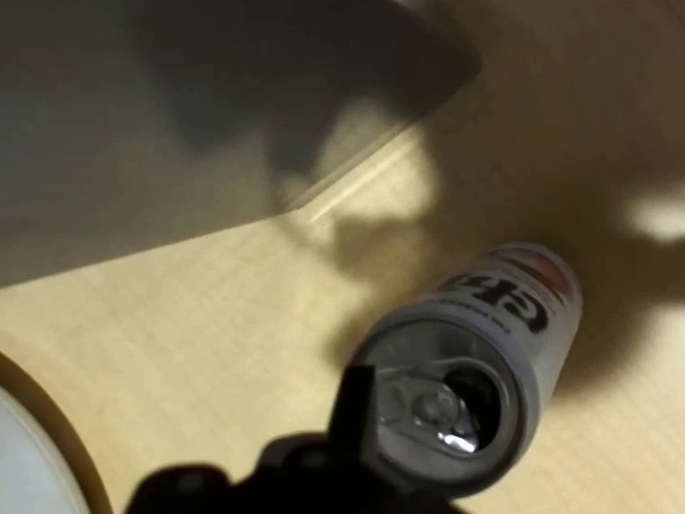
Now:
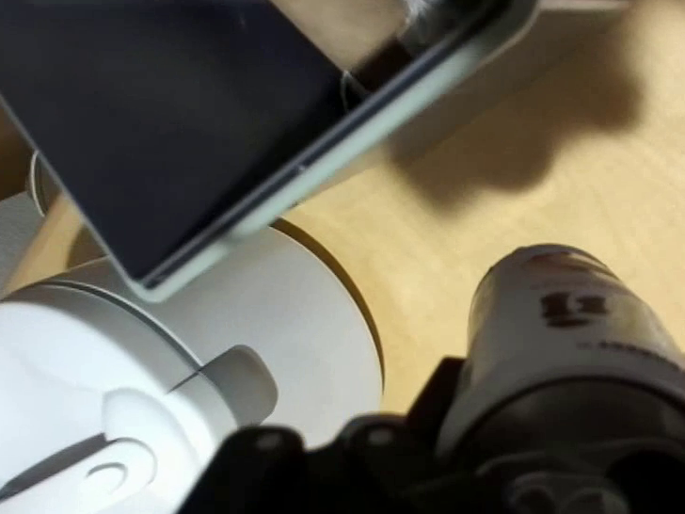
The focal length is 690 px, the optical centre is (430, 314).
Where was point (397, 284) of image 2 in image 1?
[141, 450]
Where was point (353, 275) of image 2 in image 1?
[81, 432]
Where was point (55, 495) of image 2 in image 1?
out of view
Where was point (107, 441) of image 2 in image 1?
out of view
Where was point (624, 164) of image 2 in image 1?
hidden
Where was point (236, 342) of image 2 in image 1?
out of view
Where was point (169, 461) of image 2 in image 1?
out of view
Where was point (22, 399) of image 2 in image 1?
out of view
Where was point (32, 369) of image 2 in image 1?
out of view
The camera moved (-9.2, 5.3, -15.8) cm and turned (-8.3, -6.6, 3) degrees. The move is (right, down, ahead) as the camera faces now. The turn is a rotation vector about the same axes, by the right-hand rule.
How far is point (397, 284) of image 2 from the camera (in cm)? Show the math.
Match in image 1: (141, 450)
Lens distortion: small
Corrected for the turn = (141, 450) rotated by (8.3, 6.6, -3) degrees = (239, 357)
Shift in x = 239 - 397 = -158 px
Pixels from centre = 239 - 430 = -191 px
Depth = (focal length * move right - pixels from centre * move ahead) / shift = (690 * (-9.2) - (-191) * (-15.8)) / (-158) = (-6348 - 3017.8) / (-158) = -9365.8 / (-158) = 59.3 cm
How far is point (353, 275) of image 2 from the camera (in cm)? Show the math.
Match in image 1: (81, 432)
Lens distortion: small
Corrected for the turn = (81, 432) rotated by (8.3, 6.6, -3) degrees = (184, 343)
Shift in x = 184 - 353 = -169 px
Pixels from centre = 184 - 430 = -246 px
Depth = (focal length * move right - pixels from centre * move ahead) / shift = (690 * (-9.2) - (-246) * (-15.8)) / (-169) = (-6348 - 3886.8) / (-169) = -10234.8 / (-169) = 60.6 cm
